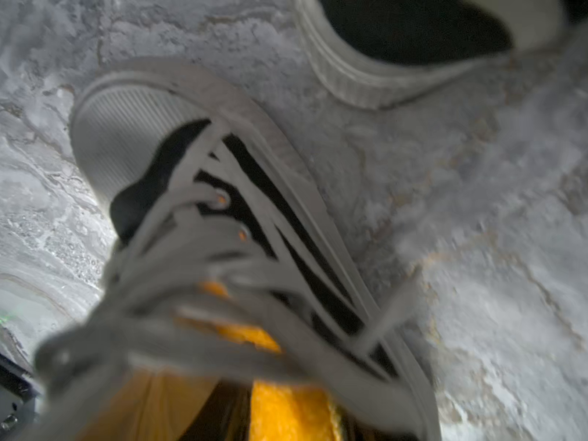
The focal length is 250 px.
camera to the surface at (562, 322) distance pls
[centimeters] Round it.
12

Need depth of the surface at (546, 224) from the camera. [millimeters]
114

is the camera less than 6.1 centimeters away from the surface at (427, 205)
no

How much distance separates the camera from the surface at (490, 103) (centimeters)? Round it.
11

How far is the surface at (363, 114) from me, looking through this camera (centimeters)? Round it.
12

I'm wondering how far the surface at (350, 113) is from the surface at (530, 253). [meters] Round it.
0.11

